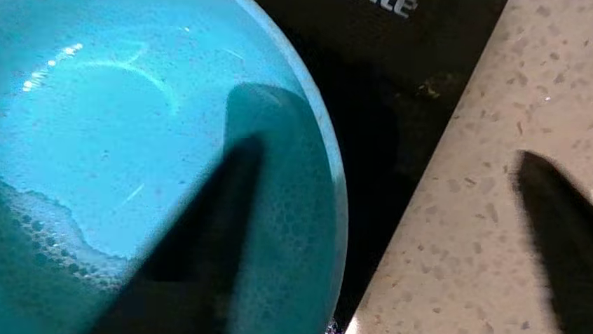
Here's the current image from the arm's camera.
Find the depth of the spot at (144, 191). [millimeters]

Around 155 millimeters.

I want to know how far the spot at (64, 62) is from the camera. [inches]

Around 5.9 inches.

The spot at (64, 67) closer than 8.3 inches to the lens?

Yes.

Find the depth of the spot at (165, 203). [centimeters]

Around 15.5 centimeters.

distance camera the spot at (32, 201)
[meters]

Around 0.155 meters.

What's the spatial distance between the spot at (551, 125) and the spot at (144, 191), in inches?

Around 5.4 inches.

